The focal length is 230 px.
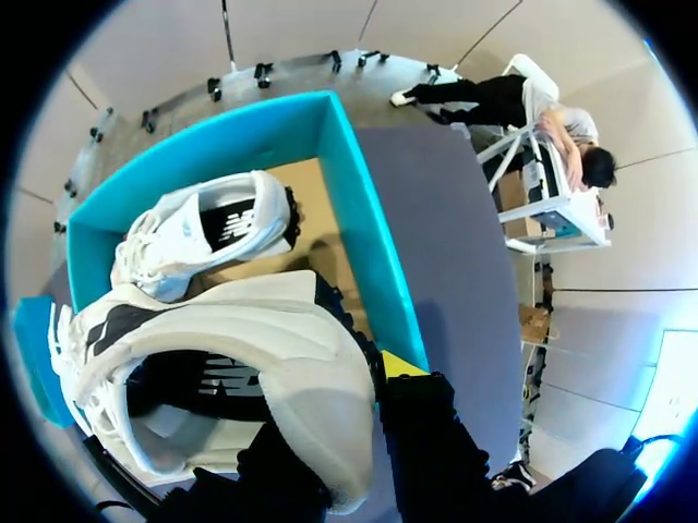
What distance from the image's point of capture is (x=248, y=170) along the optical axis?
0.855ft

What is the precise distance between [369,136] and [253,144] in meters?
0.196

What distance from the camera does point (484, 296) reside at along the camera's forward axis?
381 millimetres

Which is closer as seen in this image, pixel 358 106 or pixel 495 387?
pixel 495 387

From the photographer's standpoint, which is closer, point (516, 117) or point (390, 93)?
point (516, 117)

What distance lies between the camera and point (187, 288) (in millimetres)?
250

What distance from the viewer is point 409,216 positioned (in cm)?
34.5

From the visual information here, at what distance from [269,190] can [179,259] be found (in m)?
0.114

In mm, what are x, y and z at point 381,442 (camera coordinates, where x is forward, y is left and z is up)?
(318, -30, -308)

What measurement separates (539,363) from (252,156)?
2273 mm

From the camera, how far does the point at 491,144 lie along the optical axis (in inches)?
56.51

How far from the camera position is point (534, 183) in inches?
27.04

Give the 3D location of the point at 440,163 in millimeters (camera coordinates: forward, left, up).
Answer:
(367, -136, 188)

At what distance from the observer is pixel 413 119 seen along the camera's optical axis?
4.147 feet

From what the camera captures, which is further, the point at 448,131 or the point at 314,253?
the point at 448,131

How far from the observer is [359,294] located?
1.035 feet

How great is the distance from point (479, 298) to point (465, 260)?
0.075m
